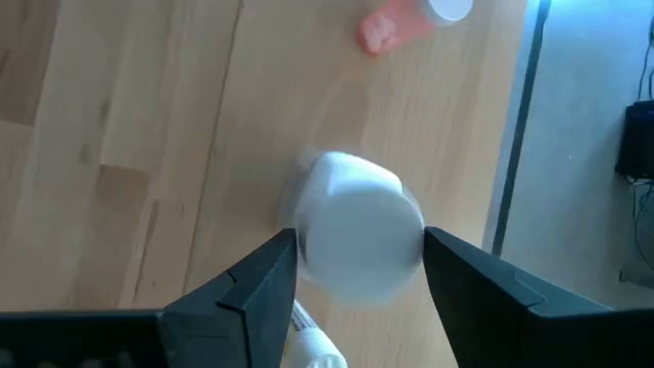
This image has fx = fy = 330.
After a 20 centimeters push forward along its pointing axis, is the end effector still shy of the bottle near <405, 19>? Yes or no?
No

Identify whether the bottle near <405, 19> is left or right of the gripper in the image.
Right

For alignment with the bottle near <405, 19>, how much vertical motion in the tool frame does the gripper need (cm)?
Up by 7.4 centimeters

